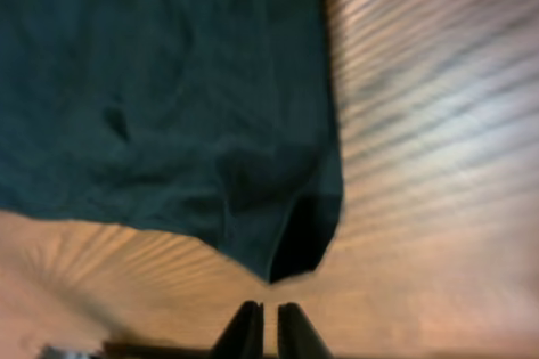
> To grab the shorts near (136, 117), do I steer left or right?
left
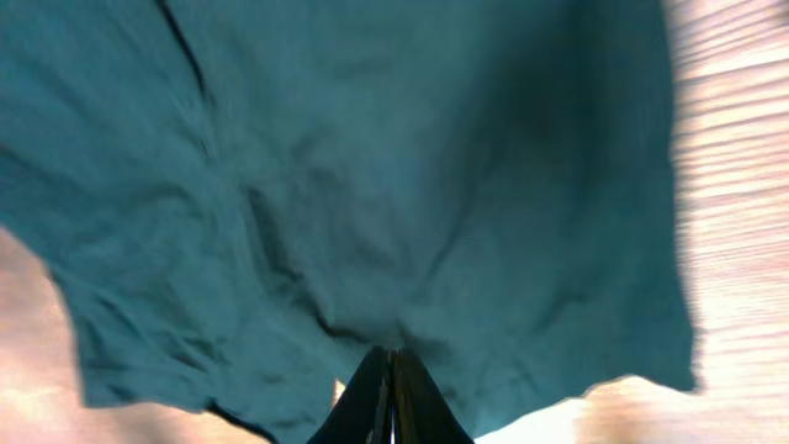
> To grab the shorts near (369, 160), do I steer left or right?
left
